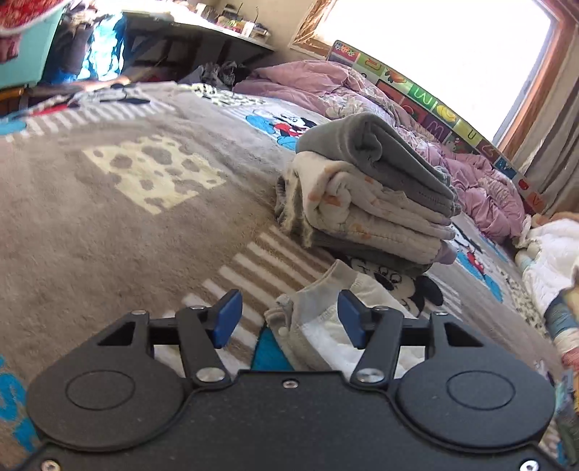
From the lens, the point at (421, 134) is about one hundred twenty-eight centimetres away.
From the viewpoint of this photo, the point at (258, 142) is forty-seven centimetres away.
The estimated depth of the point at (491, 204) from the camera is one hundred four centimetres.
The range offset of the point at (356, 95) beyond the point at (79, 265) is one hundred one centimetres.
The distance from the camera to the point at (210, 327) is nine centimetres.
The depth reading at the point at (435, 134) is one hundred thirty-two centimetres.
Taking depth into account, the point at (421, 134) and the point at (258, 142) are one hundred nineteen centimetres apart.
